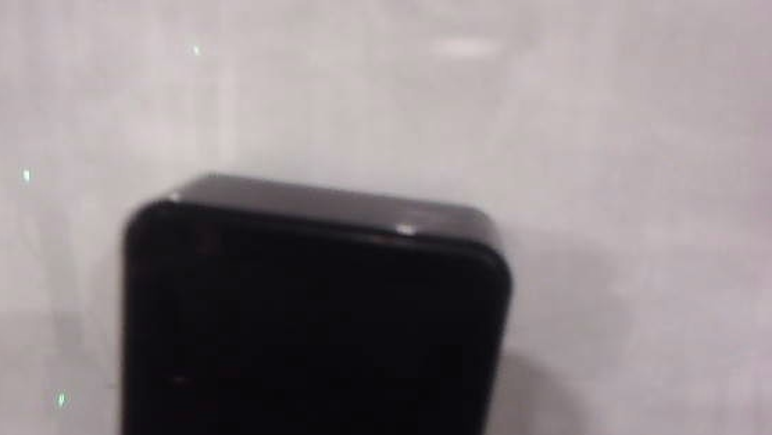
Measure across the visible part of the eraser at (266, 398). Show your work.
Physical span ≈ 5.9 cm
Opposite edges: (122, 398), (490, 398)
Span in pixels = 490 - 122 = 368 px
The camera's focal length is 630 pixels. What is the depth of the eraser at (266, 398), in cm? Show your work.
Distance from the camera = focal length * physical span / span in pixels = 630 * 5.9 / 368 = 10.1 cm
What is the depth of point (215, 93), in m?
0.102
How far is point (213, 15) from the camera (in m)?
0.099
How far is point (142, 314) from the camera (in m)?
0.099
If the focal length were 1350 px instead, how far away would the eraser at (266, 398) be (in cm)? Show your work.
Distance from the camera = focal length * physical span / span in pixels = 1350 * 5.9 / 368 = 21.6 cm
